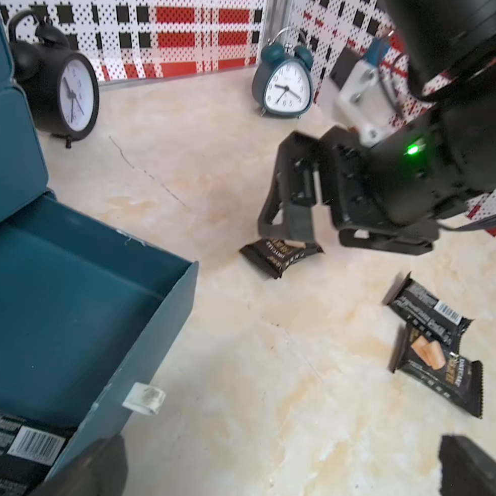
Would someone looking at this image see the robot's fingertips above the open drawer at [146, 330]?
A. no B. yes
A
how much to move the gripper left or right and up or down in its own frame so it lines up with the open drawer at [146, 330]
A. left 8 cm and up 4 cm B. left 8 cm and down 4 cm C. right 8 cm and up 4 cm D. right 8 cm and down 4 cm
B
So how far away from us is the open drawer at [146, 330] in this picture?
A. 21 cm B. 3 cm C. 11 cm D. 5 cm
A
